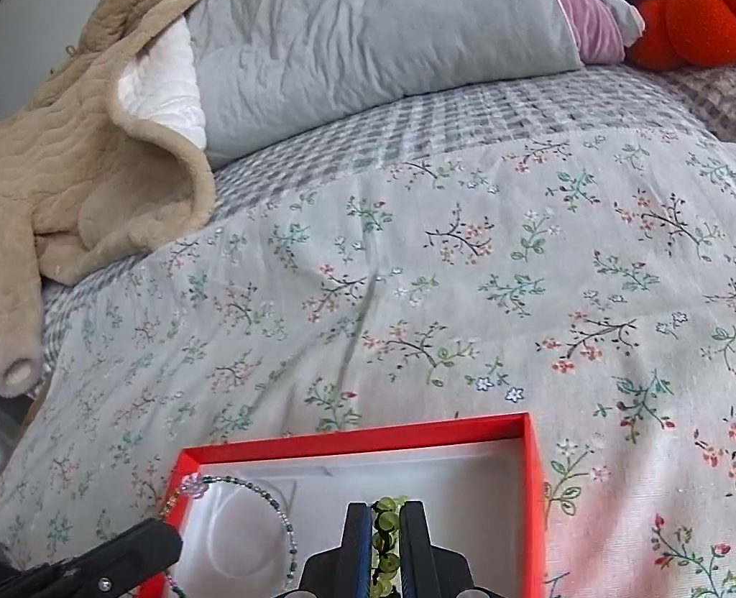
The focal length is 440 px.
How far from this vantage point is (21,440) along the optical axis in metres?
0.46

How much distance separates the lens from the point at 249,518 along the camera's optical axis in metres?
0.19

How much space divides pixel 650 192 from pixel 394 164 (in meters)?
0.22

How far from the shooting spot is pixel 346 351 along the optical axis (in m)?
0.30

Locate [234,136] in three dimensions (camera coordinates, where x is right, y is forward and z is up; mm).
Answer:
(-212, 667, 272)

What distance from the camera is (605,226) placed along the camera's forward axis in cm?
29.1

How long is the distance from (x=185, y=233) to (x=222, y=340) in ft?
0.51

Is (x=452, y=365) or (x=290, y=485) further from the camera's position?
(x=452, y=365)

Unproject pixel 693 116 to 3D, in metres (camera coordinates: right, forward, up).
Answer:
(0.343, 0.364, 0.227)

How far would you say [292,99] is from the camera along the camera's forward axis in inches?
24.19

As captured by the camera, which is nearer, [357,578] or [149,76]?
[357,578]

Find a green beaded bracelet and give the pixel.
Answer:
(386,545)

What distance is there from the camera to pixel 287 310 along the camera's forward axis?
38.6 cm

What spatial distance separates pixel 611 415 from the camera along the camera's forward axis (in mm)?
184

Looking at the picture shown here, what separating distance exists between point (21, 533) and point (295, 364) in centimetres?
35.9

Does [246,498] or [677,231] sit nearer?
[246,498]

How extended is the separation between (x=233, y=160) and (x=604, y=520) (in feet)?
2.43

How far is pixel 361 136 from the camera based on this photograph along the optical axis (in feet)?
1.75
